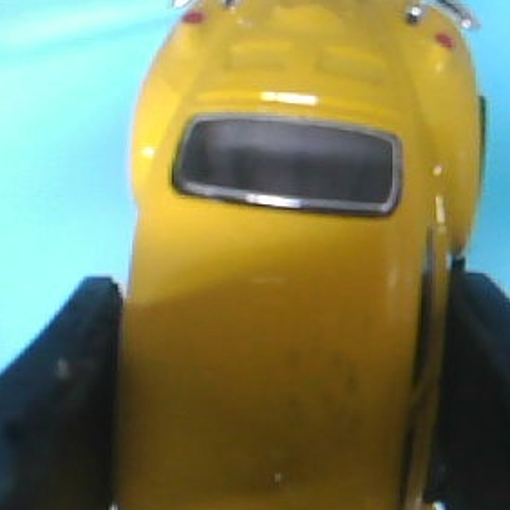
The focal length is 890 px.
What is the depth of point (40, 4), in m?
0.260
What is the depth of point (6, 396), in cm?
8.5
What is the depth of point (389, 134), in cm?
10.5
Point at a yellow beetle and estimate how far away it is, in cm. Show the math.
Position in the image: (310, 136)
Endpoints: (130, 273), (445, 292)
Span in pixels = √((445 − 130)² + (292 − 273)²) = 316 px
Real span ≈ 3.8 cm
Depth = focal length × real span ÷ span in pixels = 890 × 3.8 ÷ 316 = 10.7 cm
